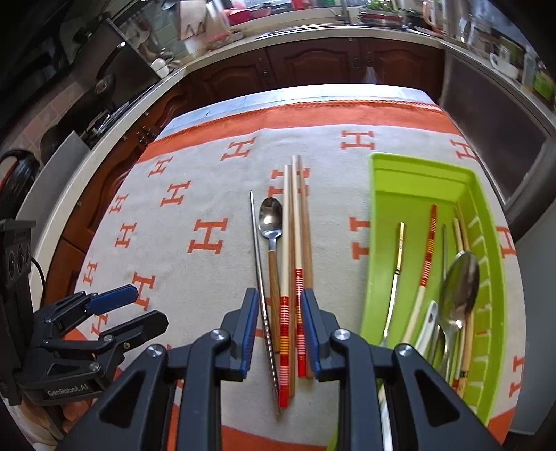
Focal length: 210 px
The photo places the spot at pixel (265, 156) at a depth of 270 mm.
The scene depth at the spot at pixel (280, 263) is 190 mm.
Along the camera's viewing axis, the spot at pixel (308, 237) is 191 mm out.
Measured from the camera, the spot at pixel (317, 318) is 92 mm away.
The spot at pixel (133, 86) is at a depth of 597 mm.
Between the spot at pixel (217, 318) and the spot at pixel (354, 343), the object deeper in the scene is the spot at pixel (217, 318).
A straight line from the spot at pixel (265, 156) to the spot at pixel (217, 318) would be 209 mm long.
